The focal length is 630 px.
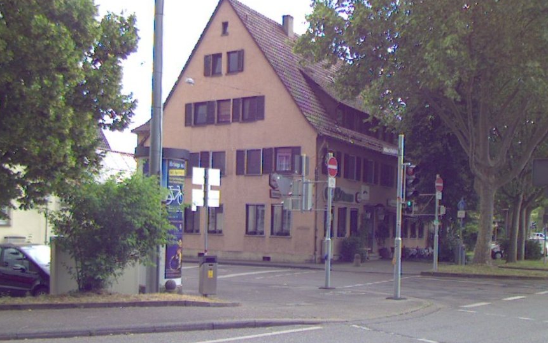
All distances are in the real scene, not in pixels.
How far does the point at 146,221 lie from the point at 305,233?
2061 cm

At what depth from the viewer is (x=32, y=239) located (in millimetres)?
25099

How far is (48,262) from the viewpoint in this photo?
13.4m

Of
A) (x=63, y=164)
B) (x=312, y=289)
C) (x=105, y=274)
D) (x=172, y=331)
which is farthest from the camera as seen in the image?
(x=312, y=289)

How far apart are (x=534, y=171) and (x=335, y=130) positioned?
33.6 ft

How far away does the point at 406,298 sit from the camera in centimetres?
1497

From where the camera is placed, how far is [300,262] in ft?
98.8

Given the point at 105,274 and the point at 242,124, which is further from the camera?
the point at 242,124

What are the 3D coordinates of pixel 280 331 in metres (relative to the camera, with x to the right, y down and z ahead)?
(0.10, 2.38, 9.55)

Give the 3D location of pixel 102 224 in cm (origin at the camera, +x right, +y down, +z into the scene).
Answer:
(-341, 99, 1222)

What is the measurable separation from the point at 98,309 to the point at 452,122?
93.8 ft

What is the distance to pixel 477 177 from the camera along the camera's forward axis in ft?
95.4

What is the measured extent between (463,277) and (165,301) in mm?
15444

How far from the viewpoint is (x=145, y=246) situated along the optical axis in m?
12.7

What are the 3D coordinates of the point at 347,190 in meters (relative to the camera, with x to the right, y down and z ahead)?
(4.18, 1.10, 35.98)

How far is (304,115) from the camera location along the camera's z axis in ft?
108

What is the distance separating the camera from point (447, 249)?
37.7 meters

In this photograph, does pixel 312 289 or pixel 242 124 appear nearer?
pixel 312 289

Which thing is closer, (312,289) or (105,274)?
(105,274)

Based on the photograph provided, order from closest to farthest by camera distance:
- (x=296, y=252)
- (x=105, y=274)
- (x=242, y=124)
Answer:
1. (x=105, y=274)
2. (x=296, y=252)
3. (x=242, y=124)

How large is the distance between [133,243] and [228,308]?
9.07 feet

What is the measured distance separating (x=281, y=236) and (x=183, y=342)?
25.1 metres

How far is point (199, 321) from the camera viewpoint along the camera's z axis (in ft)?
31.8
